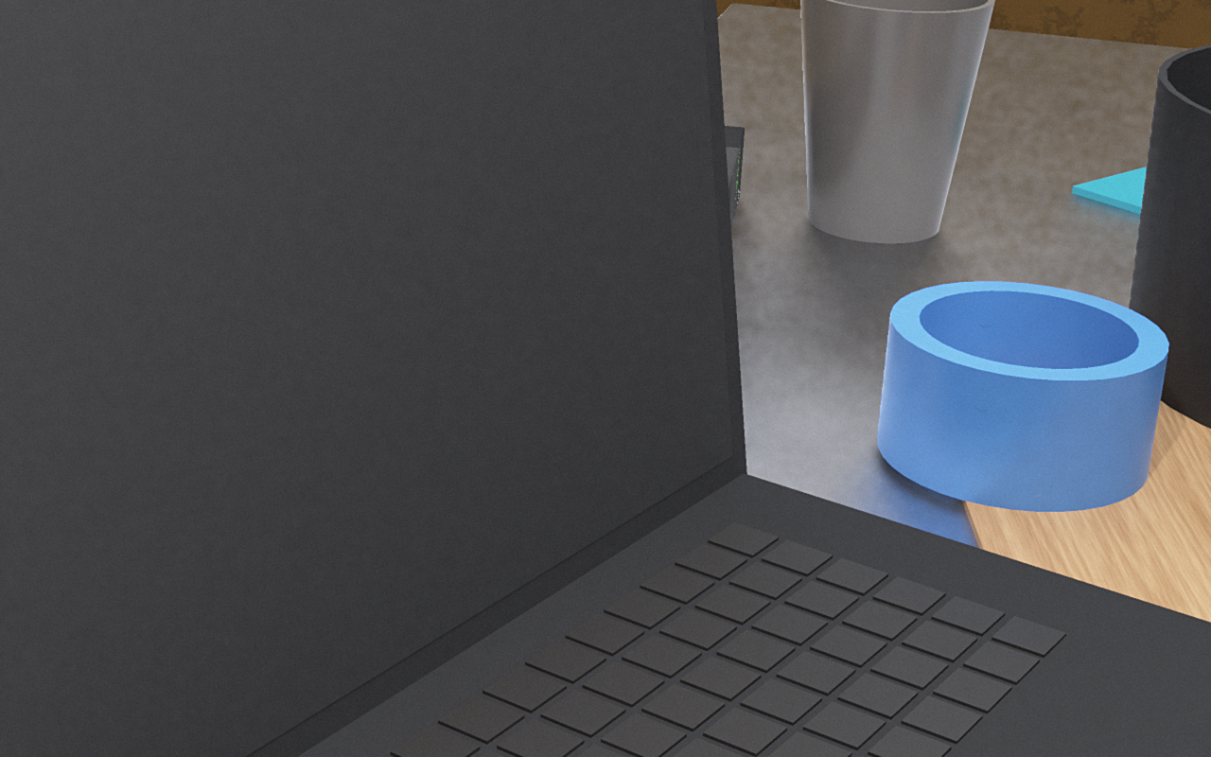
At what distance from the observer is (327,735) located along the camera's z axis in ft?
1.721

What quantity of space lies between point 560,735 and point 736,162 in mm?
478

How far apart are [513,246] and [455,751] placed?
13.9 cm

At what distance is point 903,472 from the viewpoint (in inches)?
28.26

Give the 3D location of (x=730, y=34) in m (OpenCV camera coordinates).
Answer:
(0.082, -0.226, 1.354)

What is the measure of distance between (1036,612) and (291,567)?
227 millimetres

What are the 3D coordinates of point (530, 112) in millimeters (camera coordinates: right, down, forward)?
(-21, -73, 567)

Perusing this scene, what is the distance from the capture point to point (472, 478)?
0.562 meters

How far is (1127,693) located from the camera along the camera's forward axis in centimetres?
56.4

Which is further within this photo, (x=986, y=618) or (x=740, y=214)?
(x=740, y=214)

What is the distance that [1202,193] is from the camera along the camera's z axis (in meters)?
0.753

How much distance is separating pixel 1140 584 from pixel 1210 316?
150mm

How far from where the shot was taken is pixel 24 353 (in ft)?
1.414

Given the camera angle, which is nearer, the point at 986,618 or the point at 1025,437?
the point at 986,618

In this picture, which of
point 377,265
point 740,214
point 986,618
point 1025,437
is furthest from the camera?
point 740,214

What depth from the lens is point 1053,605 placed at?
0.609 m

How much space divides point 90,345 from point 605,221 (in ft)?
0.642

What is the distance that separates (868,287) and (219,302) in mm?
477

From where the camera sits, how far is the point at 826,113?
0.949 metres

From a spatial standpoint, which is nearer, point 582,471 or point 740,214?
point 582,471

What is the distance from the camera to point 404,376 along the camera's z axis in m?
0.534

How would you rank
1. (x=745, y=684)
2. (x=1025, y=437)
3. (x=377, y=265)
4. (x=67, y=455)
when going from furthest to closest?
(x=1025, y=437)
(x=745, y=684)
(x=377, y=265)
(x=67, y=455)

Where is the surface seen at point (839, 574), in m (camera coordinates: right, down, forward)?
(0.070, 0.059, 0.619)
